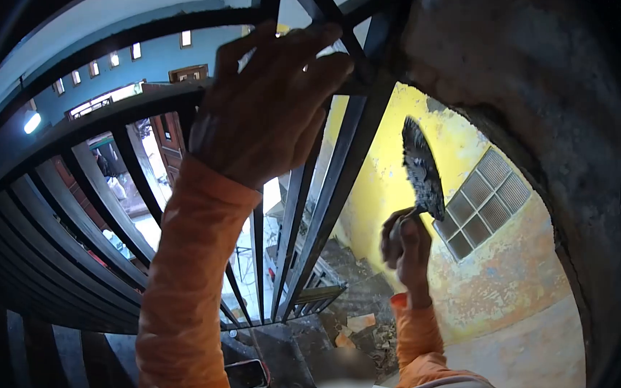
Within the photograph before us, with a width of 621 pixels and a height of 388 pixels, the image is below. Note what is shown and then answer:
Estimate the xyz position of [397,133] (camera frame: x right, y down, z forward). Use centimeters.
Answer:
(68.7, -48.6, 163.3)

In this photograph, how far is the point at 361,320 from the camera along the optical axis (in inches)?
69.56

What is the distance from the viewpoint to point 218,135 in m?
0.143

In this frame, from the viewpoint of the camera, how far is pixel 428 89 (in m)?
0.167

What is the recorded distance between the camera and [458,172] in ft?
3.954

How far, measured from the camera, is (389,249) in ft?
1.101

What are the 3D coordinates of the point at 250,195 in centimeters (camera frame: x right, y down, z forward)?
(-5.1, 0.1, 18.6)

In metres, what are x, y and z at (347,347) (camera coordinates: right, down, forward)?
(0.321, 1.263, 1.510)

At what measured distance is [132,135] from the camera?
152 millimetres

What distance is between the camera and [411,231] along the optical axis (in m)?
0.275

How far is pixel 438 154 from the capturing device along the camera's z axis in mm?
1326

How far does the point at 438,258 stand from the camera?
1.468 meters
